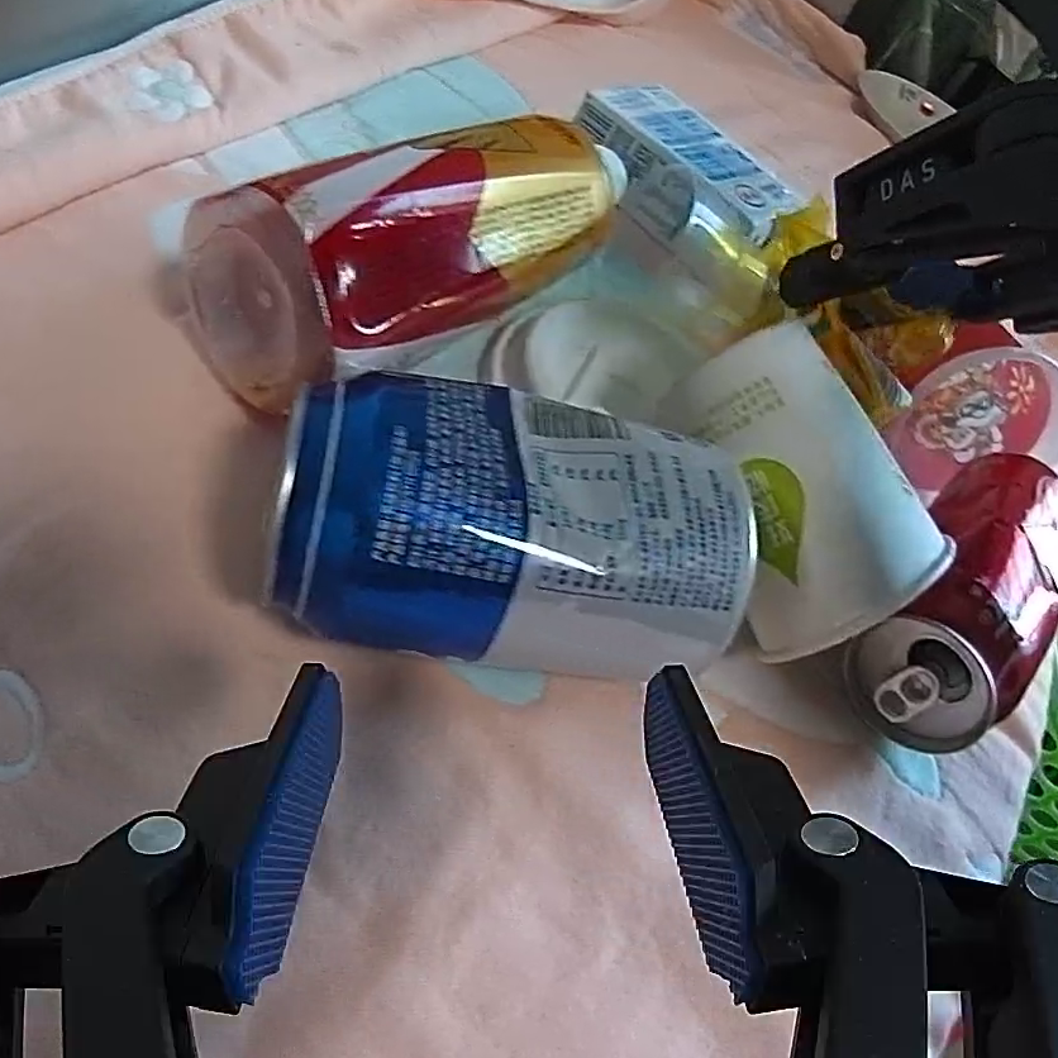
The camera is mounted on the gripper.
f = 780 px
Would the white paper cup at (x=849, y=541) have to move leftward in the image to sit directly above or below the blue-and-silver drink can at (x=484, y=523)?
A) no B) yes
B
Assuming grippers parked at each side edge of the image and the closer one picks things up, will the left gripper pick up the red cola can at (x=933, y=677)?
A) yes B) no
B
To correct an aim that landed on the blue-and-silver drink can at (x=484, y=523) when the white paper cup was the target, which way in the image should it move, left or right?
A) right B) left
A
